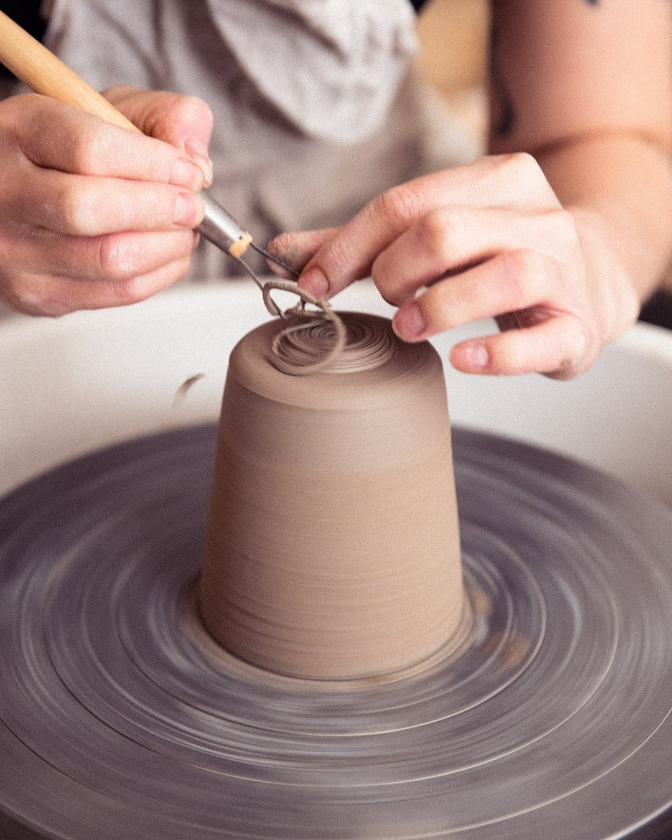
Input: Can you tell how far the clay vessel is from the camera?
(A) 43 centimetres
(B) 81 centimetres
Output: A
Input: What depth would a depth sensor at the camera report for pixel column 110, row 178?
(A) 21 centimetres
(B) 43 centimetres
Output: B
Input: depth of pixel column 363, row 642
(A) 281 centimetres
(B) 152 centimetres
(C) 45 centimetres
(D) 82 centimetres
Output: C
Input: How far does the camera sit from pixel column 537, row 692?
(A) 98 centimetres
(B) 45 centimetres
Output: B
